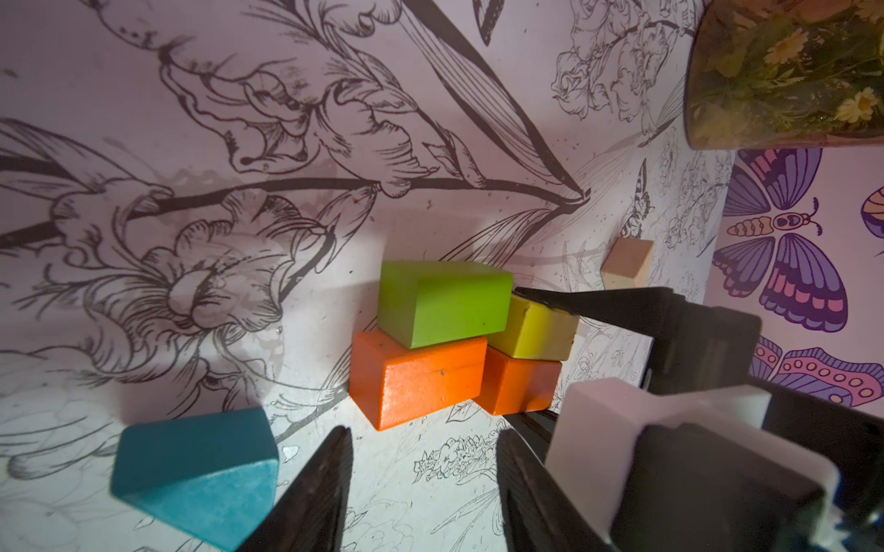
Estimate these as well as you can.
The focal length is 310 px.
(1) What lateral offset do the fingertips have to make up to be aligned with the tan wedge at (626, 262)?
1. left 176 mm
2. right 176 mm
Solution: 2
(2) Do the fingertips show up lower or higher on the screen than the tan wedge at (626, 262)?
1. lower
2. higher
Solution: 1
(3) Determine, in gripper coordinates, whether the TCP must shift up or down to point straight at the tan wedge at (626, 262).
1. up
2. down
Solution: 2
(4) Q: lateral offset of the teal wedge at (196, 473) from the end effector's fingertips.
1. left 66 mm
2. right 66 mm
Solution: 1
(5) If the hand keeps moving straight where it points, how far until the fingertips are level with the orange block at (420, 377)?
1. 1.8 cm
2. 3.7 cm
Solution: 2
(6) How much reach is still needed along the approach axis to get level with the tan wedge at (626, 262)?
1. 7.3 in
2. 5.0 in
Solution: 1
